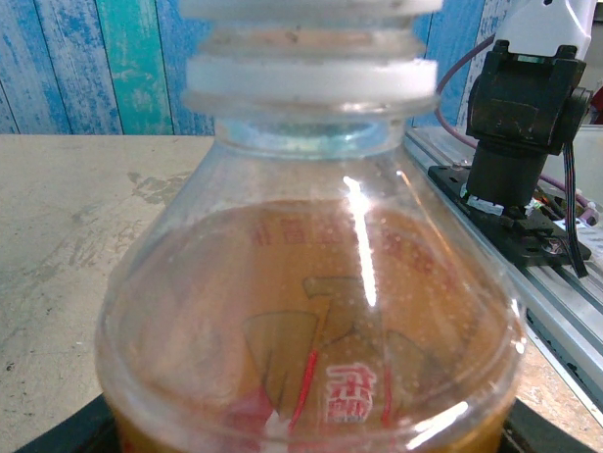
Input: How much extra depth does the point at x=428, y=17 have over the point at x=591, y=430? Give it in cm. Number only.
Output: 38.7
